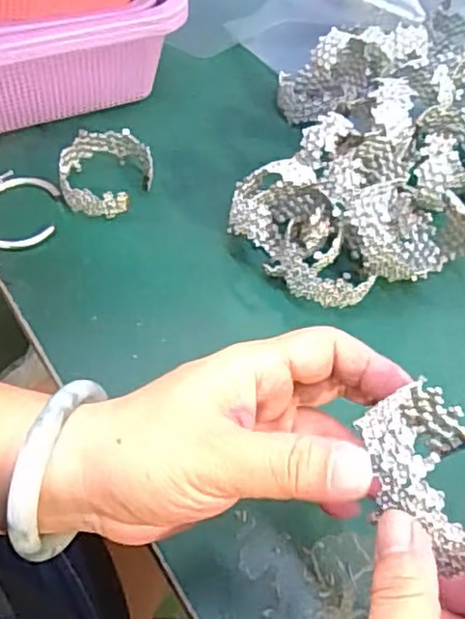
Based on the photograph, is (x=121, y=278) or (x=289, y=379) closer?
(x=289, y=379)

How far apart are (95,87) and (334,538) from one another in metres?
0.35

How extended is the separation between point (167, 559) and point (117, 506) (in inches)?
3.65

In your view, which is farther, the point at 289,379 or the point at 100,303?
the point at 100,303

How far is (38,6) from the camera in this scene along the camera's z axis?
0.41 m

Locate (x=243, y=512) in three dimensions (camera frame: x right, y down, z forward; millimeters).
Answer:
(6, 99, 321)

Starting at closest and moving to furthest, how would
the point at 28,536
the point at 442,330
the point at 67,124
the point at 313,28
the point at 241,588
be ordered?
the point at 28,536 → the point at 241,588 → the point at 442,330 → the point at 67,124 → the point at 313,28

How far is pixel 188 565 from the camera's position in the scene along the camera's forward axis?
306 mm

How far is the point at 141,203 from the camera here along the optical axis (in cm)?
45.1

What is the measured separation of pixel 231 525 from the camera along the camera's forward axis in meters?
0.32

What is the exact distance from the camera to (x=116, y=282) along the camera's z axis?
411 millimetres

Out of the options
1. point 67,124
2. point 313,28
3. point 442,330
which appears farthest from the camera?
point 313,28

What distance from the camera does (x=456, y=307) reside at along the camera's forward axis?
1.322 feet

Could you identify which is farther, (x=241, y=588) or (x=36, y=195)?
(x=36, y=195)

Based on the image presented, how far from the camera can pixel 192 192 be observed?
1.522 ft

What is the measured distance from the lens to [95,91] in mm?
475

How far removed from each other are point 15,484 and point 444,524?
148 mm

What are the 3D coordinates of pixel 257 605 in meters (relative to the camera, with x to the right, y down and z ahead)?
(0.012, 0.133, 0.297)

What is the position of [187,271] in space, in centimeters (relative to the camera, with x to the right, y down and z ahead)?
(-2.9, -2.5, 41.7)

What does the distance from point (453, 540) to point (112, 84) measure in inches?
15.63

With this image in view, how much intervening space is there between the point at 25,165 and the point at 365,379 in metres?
0.31

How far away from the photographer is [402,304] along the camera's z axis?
0.40 metres

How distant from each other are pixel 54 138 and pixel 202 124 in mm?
114
